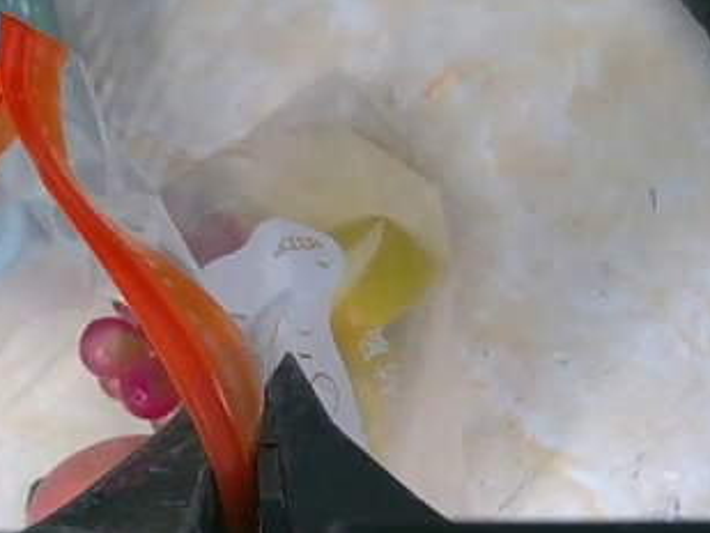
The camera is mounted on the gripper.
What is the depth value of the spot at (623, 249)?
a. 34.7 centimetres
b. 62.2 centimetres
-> a.
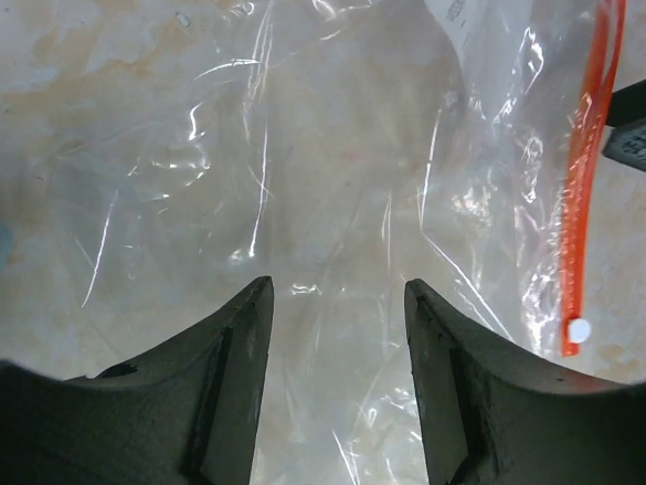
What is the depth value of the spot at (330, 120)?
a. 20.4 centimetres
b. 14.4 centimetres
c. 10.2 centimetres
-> a.
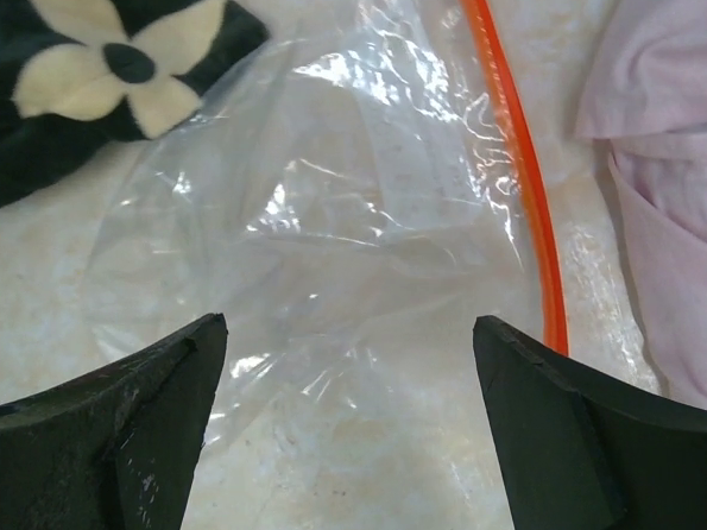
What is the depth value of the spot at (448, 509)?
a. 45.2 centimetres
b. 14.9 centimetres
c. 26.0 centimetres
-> c.
